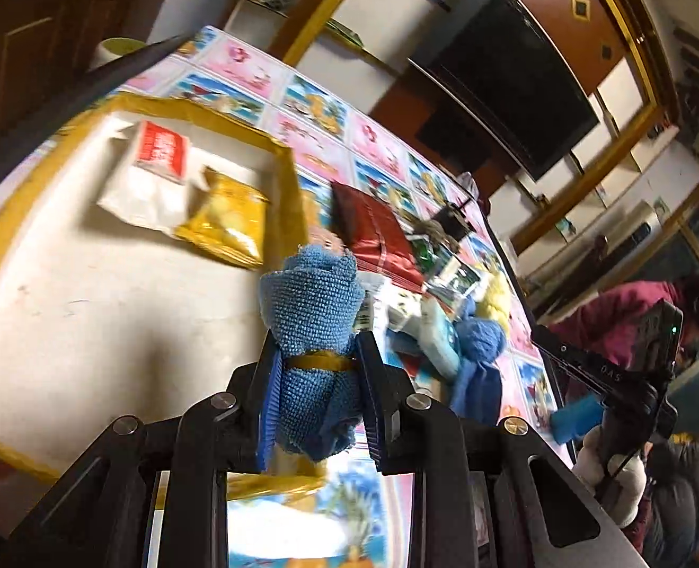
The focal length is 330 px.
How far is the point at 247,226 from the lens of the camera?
22.1cm

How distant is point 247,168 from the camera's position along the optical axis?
0.967ft

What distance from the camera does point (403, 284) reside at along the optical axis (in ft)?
0.969

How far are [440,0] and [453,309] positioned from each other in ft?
5.264

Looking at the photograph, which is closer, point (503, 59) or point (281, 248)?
point (281, 248)

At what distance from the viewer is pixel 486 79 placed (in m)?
1.318

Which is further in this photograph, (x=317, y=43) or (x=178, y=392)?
(x=317, y=43)

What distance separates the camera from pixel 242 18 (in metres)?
1.042

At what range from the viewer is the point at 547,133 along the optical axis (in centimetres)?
155.8

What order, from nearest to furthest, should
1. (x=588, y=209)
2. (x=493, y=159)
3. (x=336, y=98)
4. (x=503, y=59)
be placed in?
(x=336, y=98), (x=503, y=59), (x=493, y=159), (x=588, y=209)

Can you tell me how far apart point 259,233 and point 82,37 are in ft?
4.311

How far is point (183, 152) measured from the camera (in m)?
0.210

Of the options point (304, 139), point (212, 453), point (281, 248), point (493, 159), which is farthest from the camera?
point (493, 159)

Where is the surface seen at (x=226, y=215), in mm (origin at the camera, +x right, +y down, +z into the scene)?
(-84, -47, 210)

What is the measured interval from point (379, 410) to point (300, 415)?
0.099ft

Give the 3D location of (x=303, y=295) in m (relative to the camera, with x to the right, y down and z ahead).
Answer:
(-0.015, 0.004, 0.105)

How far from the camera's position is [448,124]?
1.633m

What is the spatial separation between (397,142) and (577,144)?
180.2 cm

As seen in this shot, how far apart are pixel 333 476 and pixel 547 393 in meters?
0.459

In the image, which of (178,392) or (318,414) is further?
(178,392)

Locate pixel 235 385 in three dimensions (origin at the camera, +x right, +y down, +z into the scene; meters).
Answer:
(-0.032, 0.029, 0.085)

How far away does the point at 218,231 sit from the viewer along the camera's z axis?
0.206m

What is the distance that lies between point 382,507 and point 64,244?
0.263 metres
